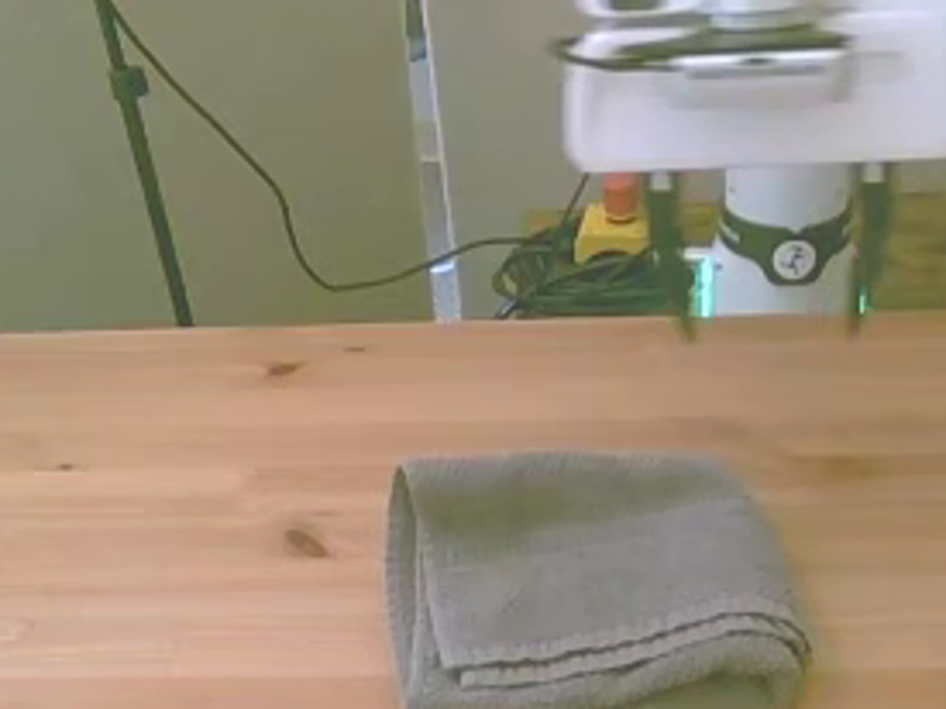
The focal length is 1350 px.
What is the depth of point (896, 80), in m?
0.667
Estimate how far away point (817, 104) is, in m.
0.677
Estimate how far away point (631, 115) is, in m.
0.695
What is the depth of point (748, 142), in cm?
69.1
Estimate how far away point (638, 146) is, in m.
0.701
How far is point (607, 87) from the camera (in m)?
0.691
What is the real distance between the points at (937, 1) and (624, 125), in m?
0.166
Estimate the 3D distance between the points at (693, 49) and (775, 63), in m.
0.042
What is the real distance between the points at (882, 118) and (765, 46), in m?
0.071
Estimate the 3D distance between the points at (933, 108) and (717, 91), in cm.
10.8
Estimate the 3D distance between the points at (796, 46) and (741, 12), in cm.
3.8
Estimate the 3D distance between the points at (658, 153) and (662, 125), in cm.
1.4
